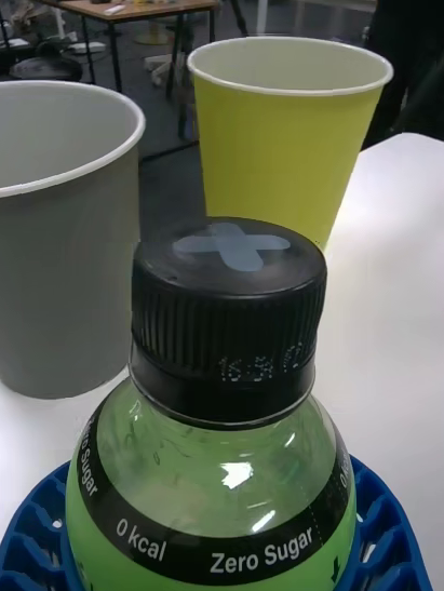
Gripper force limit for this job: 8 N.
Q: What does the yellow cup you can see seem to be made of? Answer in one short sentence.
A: It seems to be made of paper.
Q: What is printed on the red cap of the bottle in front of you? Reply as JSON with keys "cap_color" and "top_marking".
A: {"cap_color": "black, not red", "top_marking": "a pale cross or X shape"}
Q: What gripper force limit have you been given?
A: 8 N
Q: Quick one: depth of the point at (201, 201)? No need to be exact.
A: 2.2m
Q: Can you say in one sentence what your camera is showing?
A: A green bottle with a dark cap is close to the camera, with a grey cup and a yellow cup on a white table behind it.
